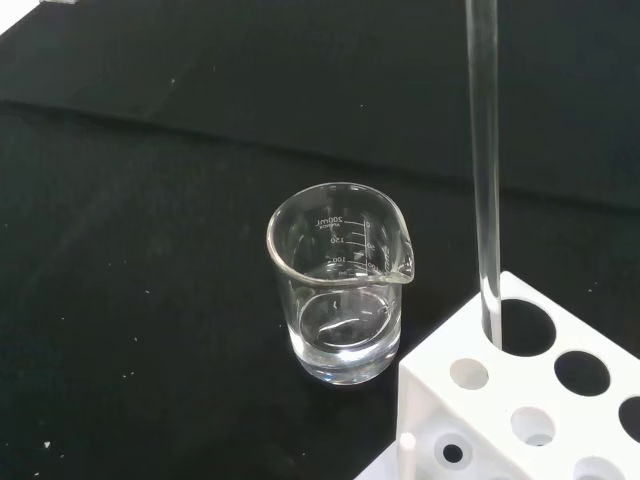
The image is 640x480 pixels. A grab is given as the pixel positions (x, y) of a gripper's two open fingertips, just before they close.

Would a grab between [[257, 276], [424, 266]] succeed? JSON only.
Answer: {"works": true}

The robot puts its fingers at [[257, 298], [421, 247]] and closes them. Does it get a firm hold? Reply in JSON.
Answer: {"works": true}

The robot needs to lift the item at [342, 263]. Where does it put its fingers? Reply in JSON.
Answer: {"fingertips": [[253, 270], [421, 247]]}

